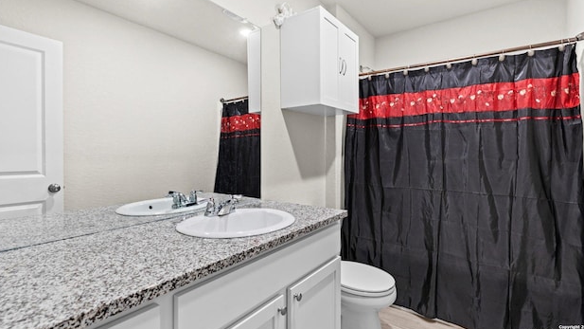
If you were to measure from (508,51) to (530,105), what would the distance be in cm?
36

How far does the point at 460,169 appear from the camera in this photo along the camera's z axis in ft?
6.53

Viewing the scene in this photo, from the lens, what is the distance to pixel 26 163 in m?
0.86

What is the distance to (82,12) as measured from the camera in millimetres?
975

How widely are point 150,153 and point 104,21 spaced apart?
0.51 m

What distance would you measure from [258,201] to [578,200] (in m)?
1.85

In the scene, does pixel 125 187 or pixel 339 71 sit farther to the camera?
pixel 339 71

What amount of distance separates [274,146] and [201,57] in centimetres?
69

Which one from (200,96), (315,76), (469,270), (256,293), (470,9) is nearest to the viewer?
(256,293)

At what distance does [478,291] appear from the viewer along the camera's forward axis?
1.94 meters

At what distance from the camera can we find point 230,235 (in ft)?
3.27

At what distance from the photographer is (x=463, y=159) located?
1.98 metres

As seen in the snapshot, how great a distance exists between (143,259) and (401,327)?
1.92 metres

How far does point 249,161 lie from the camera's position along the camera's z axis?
1693 millimetres

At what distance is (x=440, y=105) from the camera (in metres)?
2.05

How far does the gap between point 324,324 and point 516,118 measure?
1706 millimetres

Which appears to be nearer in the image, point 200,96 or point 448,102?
point 200,96

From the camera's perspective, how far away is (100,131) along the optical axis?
102cm

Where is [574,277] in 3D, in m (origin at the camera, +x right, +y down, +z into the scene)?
(1.63, 0.65, 1.67)

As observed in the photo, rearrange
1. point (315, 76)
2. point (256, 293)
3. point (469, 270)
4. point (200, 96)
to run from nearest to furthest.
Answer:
point (256, 293) < point (200, 96) < point (315, 76) < point (469, 270)

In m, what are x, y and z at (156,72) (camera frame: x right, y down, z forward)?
(-0.57, -0.39, 1.19)

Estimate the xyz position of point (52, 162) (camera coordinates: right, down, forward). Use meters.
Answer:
(-0.77, -0.01, 0.91)

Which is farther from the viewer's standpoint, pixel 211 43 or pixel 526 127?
pixel 526 127
